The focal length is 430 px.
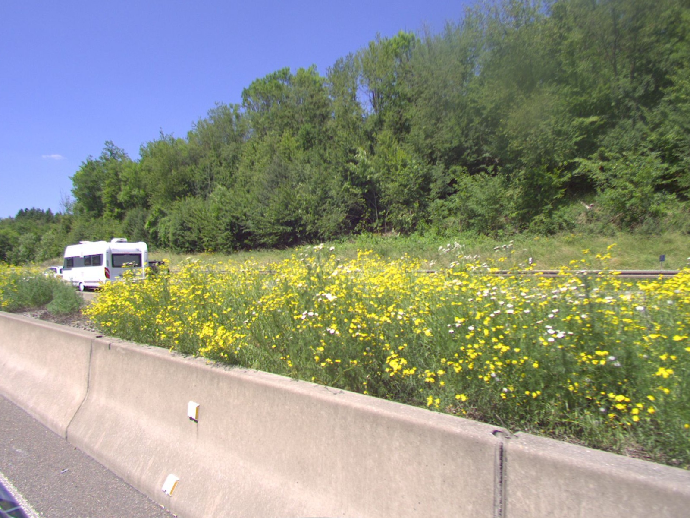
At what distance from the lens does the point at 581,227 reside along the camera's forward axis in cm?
2634

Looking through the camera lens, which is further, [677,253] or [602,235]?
[602,235]

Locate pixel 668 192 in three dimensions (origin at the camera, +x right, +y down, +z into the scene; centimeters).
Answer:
(1749, -349, 2446)

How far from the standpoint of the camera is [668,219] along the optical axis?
24222 millimetres

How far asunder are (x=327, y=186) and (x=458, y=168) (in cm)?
1201

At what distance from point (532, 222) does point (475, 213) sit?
388cm

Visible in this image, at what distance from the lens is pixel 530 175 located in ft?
95.3

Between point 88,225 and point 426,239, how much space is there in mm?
63239

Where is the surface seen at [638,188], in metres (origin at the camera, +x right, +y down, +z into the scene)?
(16.73, -3.92, 25.65)

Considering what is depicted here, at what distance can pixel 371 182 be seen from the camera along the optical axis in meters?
38.3

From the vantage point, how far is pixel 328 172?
153 feet

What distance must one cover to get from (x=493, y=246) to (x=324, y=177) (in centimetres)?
1860

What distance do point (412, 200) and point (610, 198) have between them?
15.3 metres

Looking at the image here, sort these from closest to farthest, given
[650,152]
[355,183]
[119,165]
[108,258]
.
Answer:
[108,258] < [650,152] < [355,183] < [119,165]

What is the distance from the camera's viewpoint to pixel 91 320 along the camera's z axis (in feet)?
20.2

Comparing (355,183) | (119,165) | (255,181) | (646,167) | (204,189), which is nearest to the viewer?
(646,167)

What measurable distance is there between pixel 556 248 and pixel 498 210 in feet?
20.5

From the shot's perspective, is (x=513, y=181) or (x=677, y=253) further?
(x=513, y=181)

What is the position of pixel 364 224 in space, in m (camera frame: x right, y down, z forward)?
(1.76, -3.15, 40.77)

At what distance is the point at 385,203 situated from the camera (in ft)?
129

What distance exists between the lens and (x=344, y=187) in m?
38.2

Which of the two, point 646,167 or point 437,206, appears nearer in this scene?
point 646,167

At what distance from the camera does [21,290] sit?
8055 millimetres
